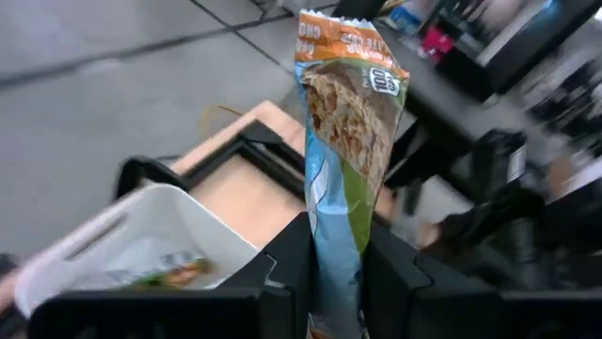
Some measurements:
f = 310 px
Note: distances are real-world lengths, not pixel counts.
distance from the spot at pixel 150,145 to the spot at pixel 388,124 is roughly 1.561 m
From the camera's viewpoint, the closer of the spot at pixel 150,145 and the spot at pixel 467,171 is the spot at pixel 467,171.
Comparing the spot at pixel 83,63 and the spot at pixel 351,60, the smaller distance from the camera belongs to the spot at pixel 351,60.
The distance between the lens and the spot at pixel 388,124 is 0.080 m.
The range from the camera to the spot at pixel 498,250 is 0.326 m.
